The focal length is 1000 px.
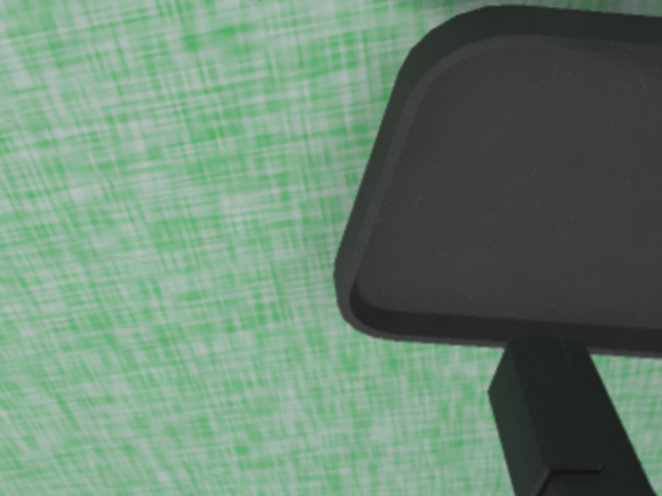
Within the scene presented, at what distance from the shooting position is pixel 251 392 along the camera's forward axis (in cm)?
48.6

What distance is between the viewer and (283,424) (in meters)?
0.51

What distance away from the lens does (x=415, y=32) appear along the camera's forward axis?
33.6 centimetres

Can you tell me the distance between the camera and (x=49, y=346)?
0.44 m

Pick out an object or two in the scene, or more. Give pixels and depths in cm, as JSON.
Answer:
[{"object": "tray", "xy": [648, 188], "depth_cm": 40.1}]

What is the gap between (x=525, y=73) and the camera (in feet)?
1.15

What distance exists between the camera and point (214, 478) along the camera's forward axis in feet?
1.79

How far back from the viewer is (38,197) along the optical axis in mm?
373

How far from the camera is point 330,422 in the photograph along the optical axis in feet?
1.68
